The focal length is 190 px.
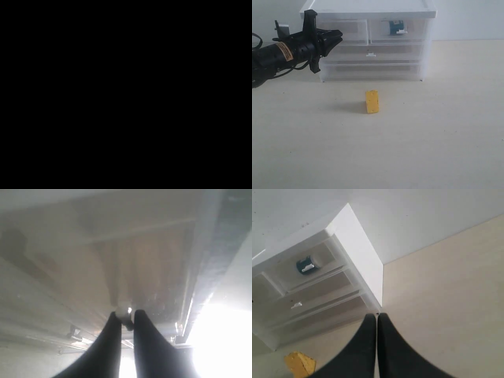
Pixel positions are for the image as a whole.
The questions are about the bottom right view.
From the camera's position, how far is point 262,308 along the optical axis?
50.3cm

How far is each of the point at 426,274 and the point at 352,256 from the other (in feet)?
0.683

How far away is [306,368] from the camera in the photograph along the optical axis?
1.334 feet

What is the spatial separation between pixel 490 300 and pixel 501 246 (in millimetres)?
185

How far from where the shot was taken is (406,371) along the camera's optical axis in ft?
0.200

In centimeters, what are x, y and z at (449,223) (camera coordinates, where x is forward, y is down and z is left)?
(59.4, -15.9, -21.9)

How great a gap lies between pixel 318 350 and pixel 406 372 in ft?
1.548

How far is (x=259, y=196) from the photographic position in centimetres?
57.8

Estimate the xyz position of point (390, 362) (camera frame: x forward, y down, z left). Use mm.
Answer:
(68, 30, -5)

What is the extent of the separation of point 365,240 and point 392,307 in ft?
0.752

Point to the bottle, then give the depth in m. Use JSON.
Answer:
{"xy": [305, 265], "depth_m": 0.433}

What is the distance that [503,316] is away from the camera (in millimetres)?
319

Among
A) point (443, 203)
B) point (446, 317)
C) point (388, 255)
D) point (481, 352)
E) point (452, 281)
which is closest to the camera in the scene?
point (481, 352)

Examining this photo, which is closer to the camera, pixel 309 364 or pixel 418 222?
pixel 309 364

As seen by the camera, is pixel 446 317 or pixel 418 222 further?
pixel 418 222

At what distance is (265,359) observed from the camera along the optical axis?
562 millimetres

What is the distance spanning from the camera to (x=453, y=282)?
445 millimetres

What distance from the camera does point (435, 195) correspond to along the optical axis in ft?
1.811
